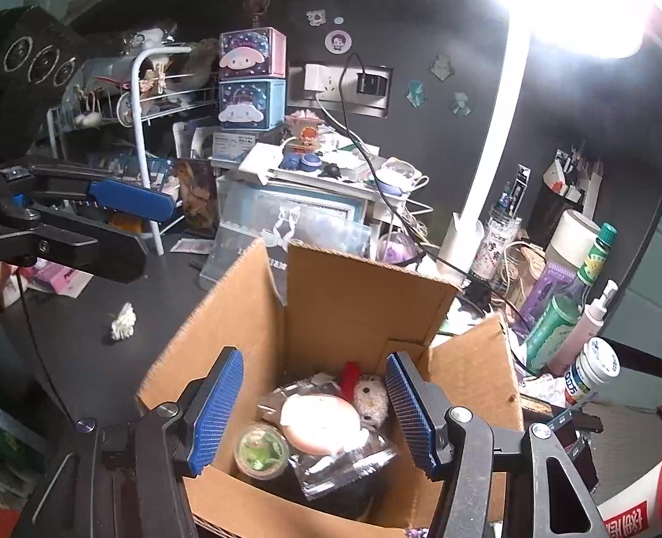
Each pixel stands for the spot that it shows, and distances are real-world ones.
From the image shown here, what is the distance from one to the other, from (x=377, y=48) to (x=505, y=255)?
0.427m

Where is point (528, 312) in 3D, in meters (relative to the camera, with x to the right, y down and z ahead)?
(0.321, 0.067, 0.396)

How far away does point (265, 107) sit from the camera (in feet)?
1.351

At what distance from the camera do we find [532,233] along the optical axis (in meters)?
0.448

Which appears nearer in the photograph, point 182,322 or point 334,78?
point 182,322

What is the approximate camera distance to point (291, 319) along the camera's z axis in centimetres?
26.5

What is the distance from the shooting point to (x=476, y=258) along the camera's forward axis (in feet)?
1.588

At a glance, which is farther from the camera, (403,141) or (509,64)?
(403,141)

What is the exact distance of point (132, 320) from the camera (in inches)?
12.64

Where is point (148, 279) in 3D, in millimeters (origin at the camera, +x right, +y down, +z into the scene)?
(-303, 16, 425)

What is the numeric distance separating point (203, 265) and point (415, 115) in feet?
1.464

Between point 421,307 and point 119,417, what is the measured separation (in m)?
0.336

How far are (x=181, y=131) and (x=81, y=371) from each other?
0.473 meters

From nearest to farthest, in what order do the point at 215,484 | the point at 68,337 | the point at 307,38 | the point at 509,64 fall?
the point at 215,484 < the point at 509,64 < the point at 68,337 < the point at 307,38

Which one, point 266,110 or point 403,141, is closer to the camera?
point 266,110

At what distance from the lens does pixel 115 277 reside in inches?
3.35

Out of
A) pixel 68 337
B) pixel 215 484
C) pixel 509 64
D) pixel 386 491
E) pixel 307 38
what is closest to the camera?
pixel 215 484

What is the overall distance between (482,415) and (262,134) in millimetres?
460

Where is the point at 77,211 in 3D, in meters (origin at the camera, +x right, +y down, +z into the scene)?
(-0.617, -0.151, 0.517)

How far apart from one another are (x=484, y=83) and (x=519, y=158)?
14.9 centimetres

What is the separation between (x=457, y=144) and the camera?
1.537 ft

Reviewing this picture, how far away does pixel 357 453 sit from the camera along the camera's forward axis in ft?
0.656

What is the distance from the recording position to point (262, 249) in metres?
0.220
